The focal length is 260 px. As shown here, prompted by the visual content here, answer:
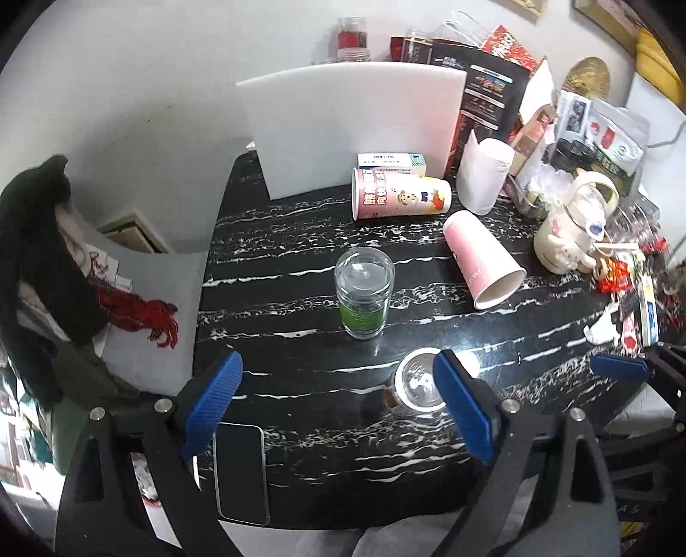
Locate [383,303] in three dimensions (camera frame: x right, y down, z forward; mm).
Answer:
(46, 30, 270)

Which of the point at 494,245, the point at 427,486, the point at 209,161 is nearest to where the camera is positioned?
the point at 427,486

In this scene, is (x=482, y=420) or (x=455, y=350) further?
(x=455, y=350)

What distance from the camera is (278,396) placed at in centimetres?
32.5

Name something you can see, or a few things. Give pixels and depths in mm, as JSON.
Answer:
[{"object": "white board", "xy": [352, 128], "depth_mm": 411}, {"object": "phone", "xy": [239, 471], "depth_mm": 262}, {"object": "green label", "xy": [361, 318], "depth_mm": 288}, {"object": "printed pink cup", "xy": [400, 193], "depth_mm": 411}, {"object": "table", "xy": [278, 343], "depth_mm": 365}, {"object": "white roll", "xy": [484, 175], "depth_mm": 394}]

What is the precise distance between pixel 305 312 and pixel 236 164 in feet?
1.546

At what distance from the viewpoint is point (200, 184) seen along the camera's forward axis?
0.722m

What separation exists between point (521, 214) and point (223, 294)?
1.991ft

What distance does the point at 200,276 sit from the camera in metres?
0.806

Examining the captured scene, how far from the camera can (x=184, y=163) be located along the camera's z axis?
2.105 feet

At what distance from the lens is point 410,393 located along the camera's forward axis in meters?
0.202

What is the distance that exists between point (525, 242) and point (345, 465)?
0.497 m

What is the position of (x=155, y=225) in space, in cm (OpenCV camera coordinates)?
(-70.7, -19.0, 82.8)

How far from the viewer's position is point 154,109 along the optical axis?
0.468 m

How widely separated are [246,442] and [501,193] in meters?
0.669

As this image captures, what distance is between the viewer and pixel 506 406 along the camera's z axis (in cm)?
7.0

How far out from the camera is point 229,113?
54.4 cm

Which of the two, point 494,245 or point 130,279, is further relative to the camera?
point 130,279
